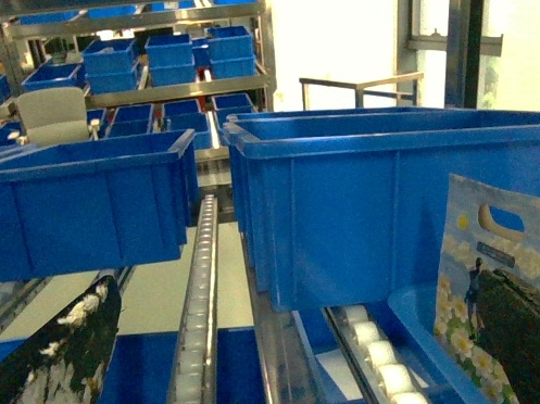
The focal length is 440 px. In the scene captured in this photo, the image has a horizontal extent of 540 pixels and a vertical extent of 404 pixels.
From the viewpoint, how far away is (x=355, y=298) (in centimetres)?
44.2

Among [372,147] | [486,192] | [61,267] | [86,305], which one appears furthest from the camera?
[61,267]

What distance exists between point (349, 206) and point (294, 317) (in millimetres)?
120

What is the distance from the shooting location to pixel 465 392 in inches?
11.40

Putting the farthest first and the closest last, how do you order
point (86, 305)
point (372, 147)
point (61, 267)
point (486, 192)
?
point (61, 267), point (372, 147), point (486, 192), point (86, 305)

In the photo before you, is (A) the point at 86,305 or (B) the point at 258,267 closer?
(A) the point at 86,305

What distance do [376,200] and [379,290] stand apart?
96mm

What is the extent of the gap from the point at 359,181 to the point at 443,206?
93 millimetres

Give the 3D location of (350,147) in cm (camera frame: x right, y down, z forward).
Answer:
(7.1, -4.9, 38.9)

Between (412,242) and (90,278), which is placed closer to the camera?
(412,242)

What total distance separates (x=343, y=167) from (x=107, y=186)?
377 millimetres

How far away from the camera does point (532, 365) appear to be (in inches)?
3.39

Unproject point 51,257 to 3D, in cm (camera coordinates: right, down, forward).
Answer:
(-32.6, 8.3, 64.8)

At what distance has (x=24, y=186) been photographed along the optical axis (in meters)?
0.611

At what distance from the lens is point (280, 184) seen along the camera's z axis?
1.303 feet

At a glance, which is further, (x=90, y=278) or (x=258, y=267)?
(x=90, y=278)

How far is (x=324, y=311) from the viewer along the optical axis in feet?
1.652

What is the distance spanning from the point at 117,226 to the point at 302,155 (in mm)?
369

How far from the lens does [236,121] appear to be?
2.318ft

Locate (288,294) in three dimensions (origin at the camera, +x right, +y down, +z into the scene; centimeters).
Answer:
(1.8, 9.0, 42.9)

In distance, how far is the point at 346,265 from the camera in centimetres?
43.0

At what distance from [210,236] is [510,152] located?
502mm

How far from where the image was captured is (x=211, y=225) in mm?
846
